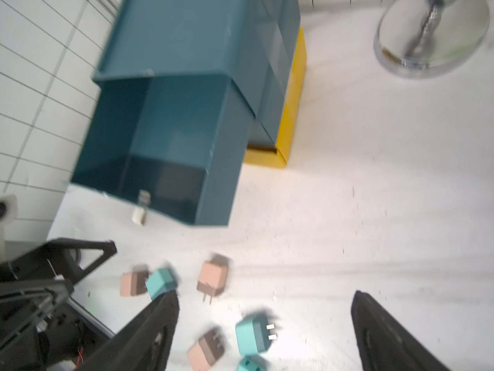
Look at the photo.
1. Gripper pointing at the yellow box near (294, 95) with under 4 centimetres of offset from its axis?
nope
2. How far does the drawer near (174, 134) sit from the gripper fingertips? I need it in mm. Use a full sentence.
The distance from the fingertips to the drawer near (174, 134) is 233 millimetres.
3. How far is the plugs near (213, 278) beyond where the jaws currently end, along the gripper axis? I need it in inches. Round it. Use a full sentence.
Along the tool axis, the plugs near (213, 278) sits beyond the tool tip by 7 inches.
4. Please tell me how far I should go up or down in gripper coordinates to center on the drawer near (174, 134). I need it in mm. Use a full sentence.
In the gripper frame, the vertical correction needed to align with the drawer near (174, 134) is 24 millimetres up.
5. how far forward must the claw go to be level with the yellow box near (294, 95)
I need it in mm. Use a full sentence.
Looking down the gripper's axis, the fingertips are behind the yellow box near (294, 95) by 318 millimetres.
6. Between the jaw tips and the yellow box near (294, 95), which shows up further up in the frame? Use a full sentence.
In the frame, the yellow box near (294, 95) appears further up.
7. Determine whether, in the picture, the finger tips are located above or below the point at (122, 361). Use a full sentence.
In the picture, the finger tips are above the point at (122, 361).
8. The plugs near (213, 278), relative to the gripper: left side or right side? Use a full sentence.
Measured against the claw, the plugs near (213, 278) lies left.
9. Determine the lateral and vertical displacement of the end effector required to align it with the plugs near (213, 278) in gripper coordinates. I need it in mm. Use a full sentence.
The sideways and vertical offset from the gripper's axis to the plugs near (213, 278) is 90 millimetres left and 198 millimetres down.
